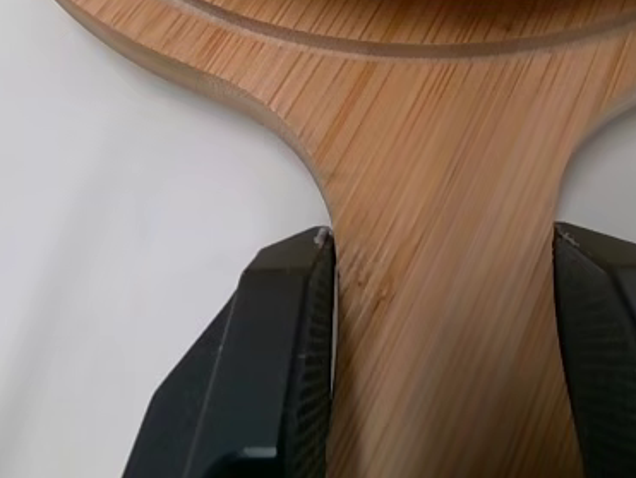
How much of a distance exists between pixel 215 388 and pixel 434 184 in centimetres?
4.6

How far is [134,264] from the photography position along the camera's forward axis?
11.7 centimetres

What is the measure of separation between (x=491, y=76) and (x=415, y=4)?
0.057 feet

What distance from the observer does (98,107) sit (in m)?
0.130

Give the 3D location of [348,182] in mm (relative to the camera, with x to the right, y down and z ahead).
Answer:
(5, -9, 98)

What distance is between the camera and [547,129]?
9.8cm

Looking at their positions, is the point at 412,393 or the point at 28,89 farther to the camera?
the point at 28,89

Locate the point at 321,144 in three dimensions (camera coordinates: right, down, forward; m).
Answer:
(0.001, -0.015, 0.101)

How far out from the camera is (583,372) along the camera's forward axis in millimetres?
80

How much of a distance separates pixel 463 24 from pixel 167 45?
0.160 feet

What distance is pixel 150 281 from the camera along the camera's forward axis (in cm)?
11.5

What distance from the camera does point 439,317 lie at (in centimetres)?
9.1

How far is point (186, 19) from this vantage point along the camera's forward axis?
112 millimetres

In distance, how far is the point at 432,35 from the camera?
10.4 cm

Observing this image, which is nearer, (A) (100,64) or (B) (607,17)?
(B) (607,17)

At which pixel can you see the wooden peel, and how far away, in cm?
[268,26], 10.8 cm
